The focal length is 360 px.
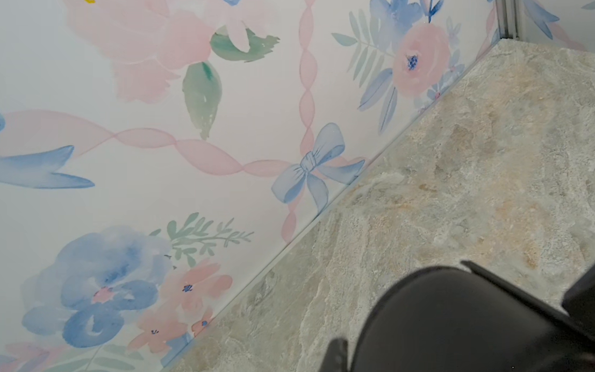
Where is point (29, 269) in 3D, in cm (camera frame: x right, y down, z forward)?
(-28.2, 8.0, 45.9)

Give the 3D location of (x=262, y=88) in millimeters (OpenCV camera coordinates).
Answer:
(-44, -126, 499)

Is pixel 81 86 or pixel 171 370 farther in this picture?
pixel 171 370

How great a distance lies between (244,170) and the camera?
21.07 inches

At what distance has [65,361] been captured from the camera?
0.521 metres

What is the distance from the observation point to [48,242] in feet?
1.498

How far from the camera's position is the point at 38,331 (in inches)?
19.34

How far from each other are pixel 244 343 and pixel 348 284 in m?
0.158

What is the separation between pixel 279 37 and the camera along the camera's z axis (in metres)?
0.482

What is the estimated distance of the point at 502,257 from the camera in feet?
1.358

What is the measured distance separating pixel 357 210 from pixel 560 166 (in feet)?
0.984

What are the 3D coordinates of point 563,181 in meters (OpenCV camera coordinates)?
(0.354, -0.003, 0.427)

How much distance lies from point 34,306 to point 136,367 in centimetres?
16.3

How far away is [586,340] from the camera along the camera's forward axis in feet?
0.226

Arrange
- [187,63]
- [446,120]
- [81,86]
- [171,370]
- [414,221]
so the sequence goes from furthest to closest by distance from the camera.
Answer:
[446,120], [171,370], [414,221], [187,63], [81,86]

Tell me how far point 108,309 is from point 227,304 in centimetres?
15.9

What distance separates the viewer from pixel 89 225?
0.469 meters

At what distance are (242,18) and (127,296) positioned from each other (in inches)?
14.36

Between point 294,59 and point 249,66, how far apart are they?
67mm

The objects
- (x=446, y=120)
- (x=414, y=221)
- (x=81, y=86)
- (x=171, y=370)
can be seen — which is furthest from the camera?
(x=446, y=120)

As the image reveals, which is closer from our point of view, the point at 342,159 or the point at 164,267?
the point at 164,267

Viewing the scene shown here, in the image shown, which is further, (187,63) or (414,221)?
(414,221)

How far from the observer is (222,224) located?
55.3 centimetres
